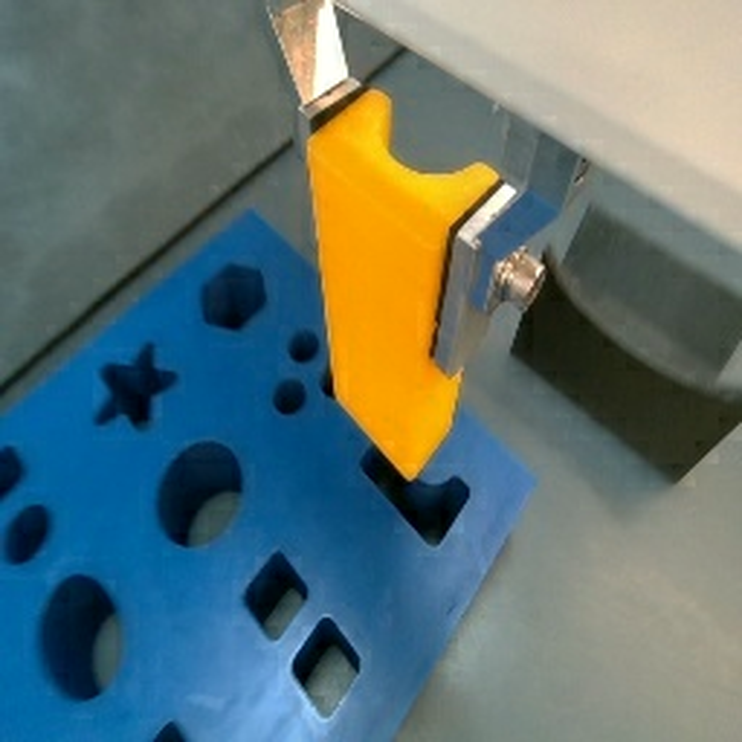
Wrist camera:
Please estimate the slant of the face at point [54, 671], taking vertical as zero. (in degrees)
around 5°
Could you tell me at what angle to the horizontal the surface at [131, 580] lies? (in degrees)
around 1°
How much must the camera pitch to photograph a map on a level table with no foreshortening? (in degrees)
around 35°
